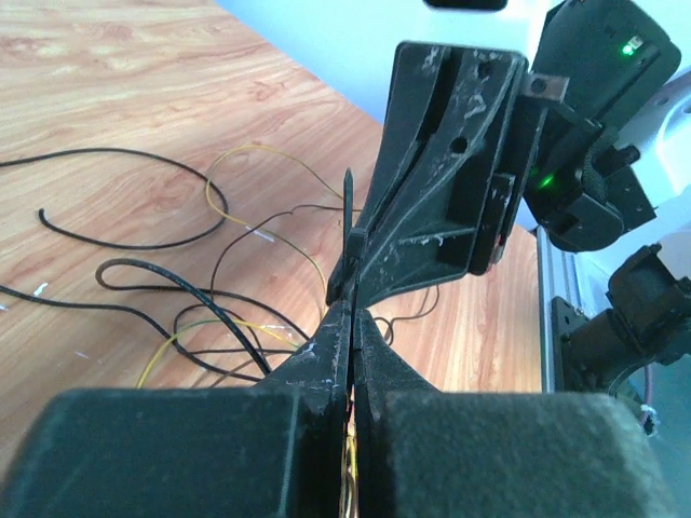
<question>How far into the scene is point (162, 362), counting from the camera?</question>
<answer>23.7 centimeters.</answer>
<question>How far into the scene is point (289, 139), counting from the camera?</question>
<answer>47.5 centimeters.</answer>
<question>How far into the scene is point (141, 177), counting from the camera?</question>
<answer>32.3 centimeters.</answer>
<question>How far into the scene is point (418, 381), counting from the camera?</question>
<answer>8.3 centimeters.</answer>
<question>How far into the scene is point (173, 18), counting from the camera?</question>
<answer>53.1 centimeters.</answer>
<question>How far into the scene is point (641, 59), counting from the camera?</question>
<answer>21.9 centimeters.</answer>
